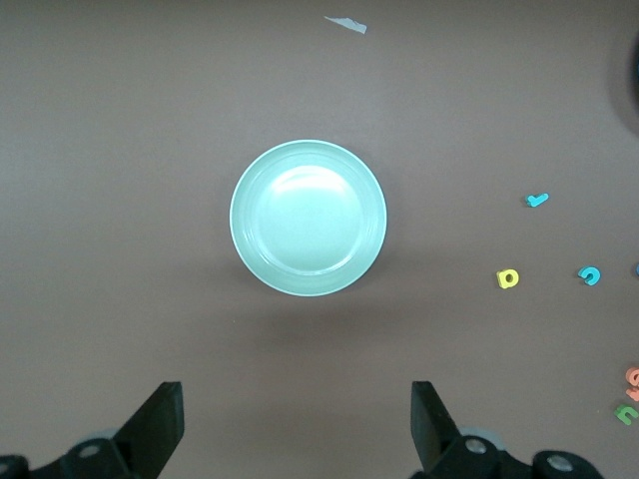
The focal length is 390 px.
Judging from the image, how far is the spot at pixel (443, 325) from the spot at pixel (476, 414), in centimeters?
14.1 cm
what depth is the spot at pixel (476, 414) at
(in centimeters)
54.6 cm
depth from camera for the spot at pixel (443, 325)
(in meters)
0.530 m
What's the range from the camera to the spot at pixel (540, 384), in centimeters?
54.1 cm
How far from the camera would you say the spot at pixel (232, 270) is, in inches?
20.5 in
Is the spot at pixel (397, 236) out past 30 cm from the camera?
Yes
